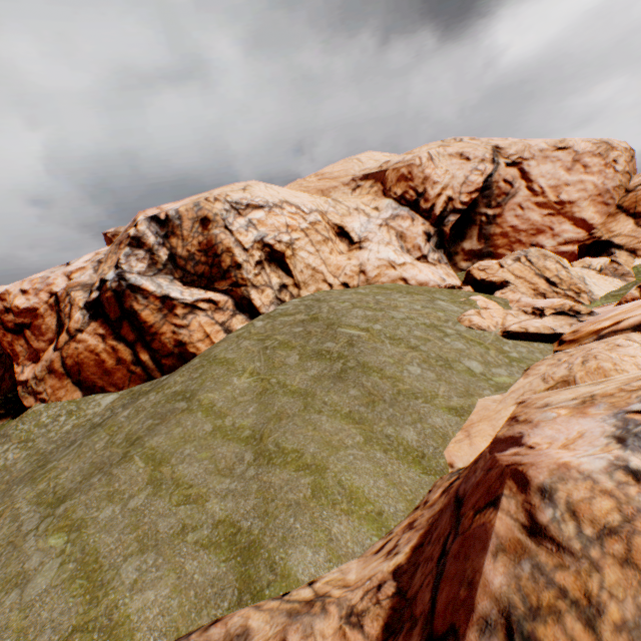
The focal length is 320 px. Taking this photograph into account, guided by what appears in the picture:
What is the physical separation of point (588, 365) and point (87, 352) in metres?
31.7

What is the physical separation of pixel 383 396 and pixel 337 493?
5.23 m

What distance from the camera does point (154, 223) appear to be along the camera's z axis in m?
27.5

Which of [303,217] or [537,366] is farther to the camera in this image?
[303,217]

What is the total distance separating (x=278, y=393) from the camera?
15.8 metres

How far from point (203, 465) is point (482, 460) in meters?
10.8

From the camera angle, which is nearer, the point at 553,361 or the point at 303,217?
the point at 553,361

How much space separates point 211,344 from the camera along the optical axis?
82.3 feet

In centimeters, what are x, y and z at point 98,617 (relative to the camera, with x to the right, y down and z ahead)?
(-562, 753, 812)

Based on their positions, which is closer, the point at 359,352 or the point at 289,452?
the point at 289,452

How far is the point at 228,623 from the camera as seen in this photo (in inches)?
276

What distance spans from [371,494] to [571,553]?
7.82m

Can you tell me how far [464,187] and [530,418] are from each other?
37010 mm

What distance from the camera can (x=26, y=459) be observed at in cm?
2031

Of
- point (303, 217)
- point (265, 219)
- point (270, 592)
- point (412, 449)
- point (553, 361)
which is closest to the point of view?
point (270, 592)

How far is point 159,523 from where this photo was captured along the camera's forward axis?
10500 millimetres

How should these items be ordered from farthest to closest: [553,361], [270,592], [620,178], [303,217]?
[620,178] → [303,217] → [553,361] → [270,592]

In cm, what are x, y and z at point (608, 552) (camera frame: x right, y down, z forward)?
(255, 205, 284)

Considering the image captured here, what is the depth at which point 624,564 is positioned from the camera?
2.71 metres

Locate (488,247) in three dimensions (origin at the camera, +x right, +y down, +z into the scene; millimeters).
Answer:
(19613, -8489, 37469)

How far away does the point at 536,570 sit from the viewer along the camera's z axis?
3.10 m

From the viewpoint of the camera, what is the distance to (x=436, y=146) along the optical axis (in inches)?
1655

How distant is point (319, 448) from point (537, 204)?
38664 millimetres
